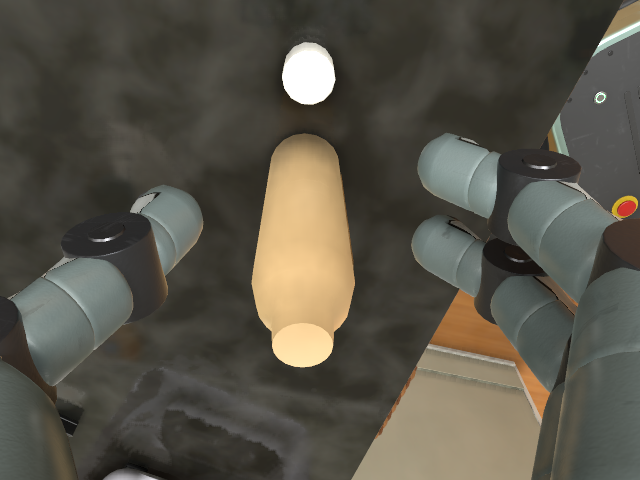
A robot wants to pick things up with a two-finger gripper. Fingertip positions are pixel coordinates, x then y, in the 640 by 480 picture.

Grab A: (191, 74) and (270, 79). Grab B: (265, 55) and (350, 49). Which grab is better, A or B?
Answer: B

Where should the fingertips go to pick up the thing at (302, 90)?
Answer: [[269, 65], [348, 68]]

